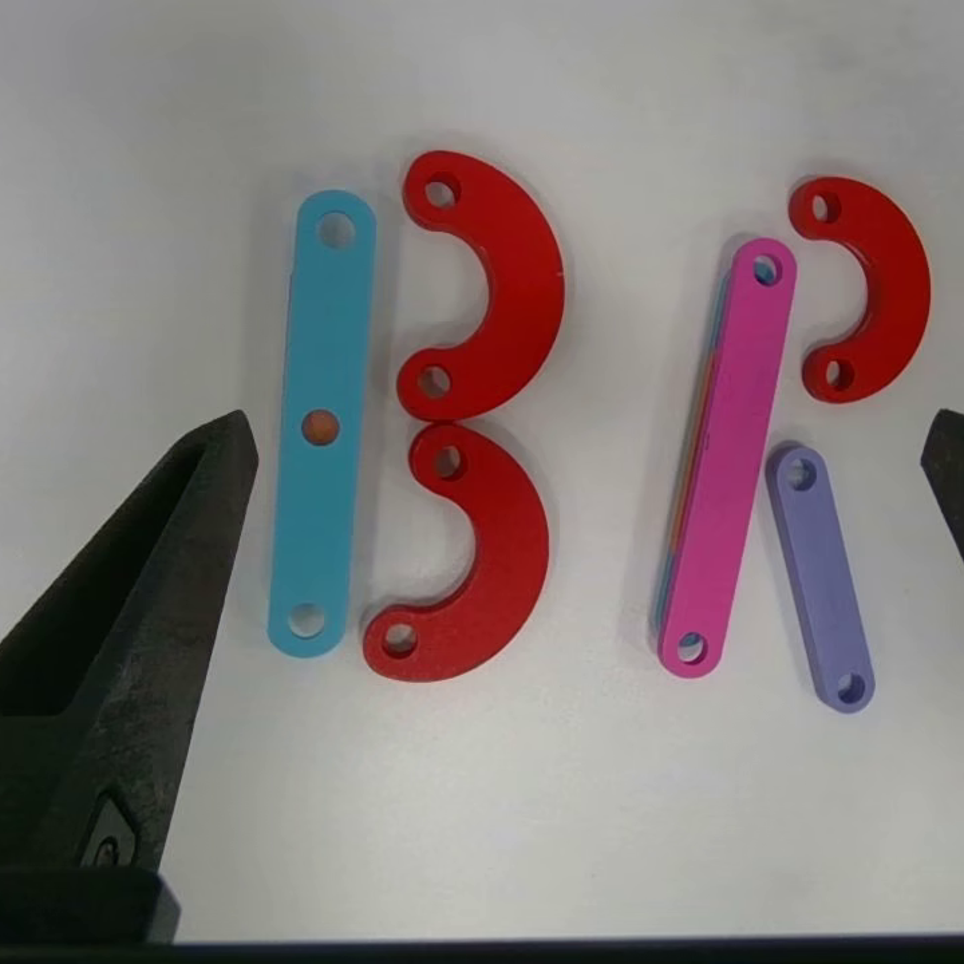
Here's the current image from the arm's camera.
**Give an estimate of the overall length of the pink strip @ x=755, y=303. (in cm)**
13 cm

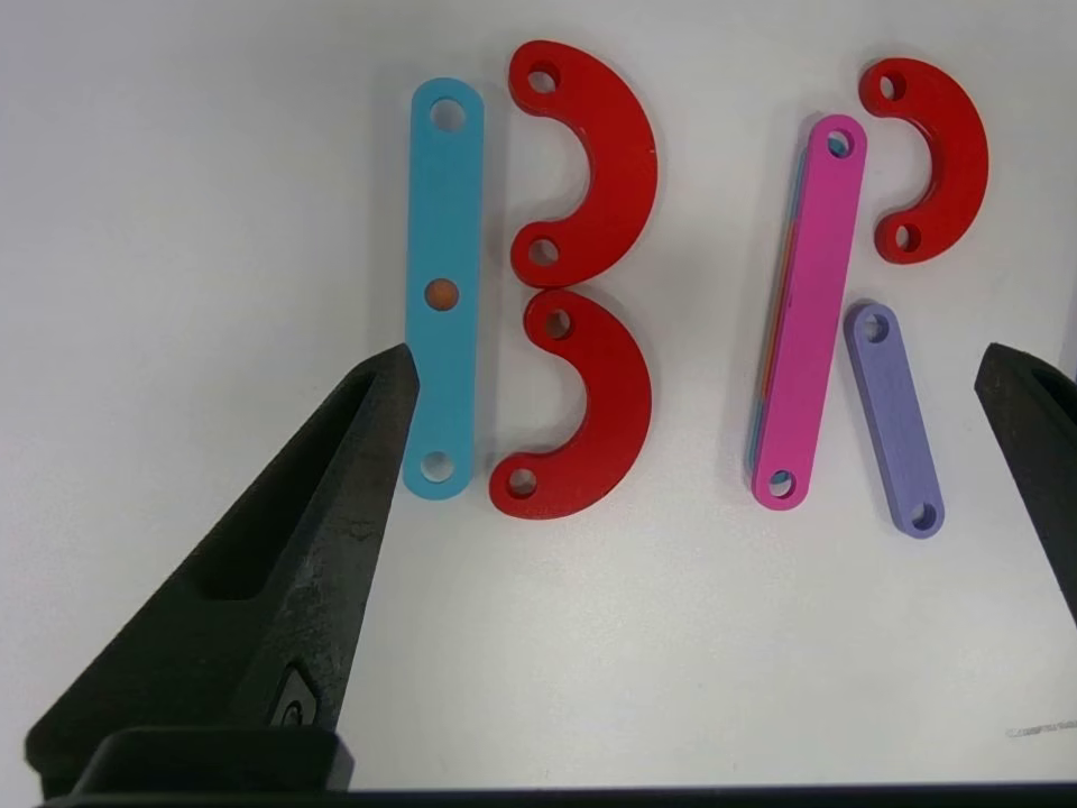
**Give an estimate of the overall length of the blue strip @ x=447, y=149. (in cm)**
12 cm

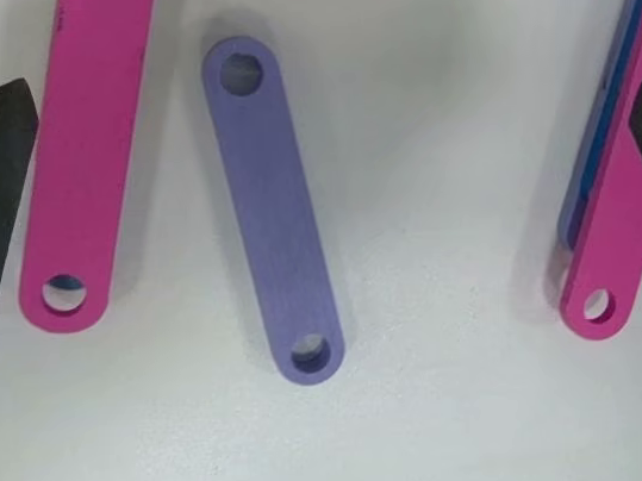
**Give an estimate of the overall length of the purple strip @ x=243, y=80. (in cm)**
9 cm

